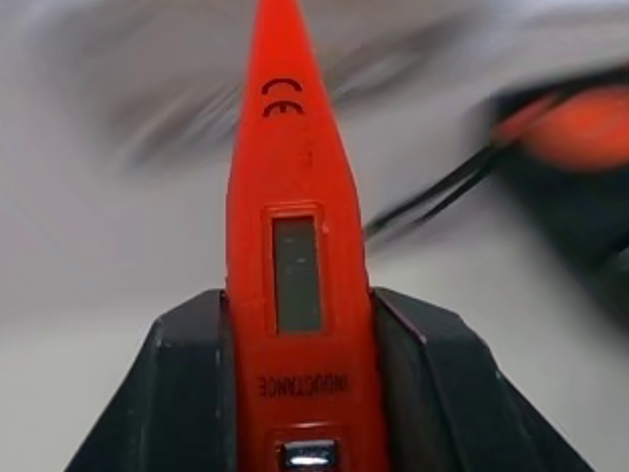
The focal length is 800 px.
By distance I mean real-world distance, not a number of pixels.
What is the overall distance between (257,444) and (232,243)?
0.025m

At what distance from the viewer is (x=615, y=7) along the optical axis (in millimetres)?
445

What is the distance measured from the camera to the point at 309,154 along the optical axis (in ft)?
0.320

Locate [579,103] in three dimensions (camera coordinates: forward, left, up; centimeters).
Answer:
(29.8, -9.4, 4.7)

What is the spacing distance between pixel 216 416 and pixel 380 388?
21 mm

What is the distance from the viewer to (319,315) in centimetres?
8.4

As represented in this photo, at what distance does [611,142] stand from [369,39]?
0.377 ft

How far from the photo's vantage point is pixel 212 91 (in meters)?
0.334

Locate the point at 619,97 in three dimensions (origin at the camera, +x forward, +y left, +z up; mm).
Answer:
(298, -108, 49)

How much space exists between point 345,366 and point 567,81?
262 mm

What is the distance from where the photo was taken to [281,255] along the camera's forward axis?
8.9 centimetres

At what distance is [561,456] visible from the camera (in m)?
0.067

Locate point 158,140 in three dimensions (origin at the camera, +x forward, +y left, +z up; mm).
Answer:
(345, 69, 42)

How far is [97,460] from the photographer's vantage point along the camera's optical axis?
2.56 inches

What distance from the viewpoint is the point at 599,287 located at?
246 mm

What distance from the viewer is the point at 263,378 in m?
0.080

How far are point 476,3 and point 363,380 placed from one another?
325 millimetres

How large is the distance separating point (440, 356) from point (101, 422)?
0.104 ft
